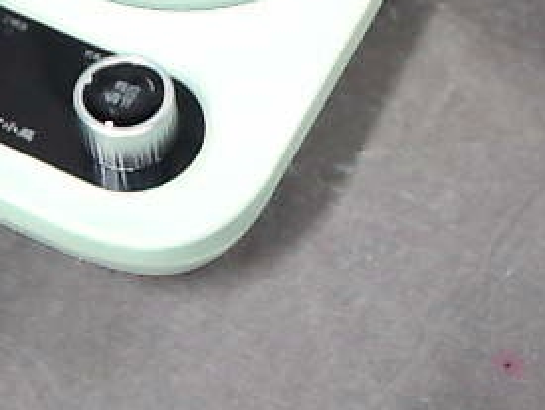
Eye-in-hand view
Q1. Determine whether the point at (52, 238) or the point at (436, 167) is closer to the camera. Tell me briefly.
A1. I'd say the point at (52, 238).

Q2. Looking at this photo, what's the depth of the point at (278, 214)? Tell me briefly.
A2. Its depth is about 35.5 centimetres.

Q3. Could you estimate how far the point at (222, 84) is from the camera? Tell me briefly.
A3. 31.6 centimetres.

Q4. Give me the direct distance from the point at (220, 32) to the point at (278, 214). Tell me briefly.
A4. My estimate is 7.5 centimetres.

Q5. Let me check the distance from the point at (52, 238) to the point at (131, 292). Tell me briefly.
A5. 5.0 centimetres or so.

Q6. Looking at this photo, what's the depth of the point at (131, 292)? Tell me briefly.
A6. Maybe 33.3 centimetres.

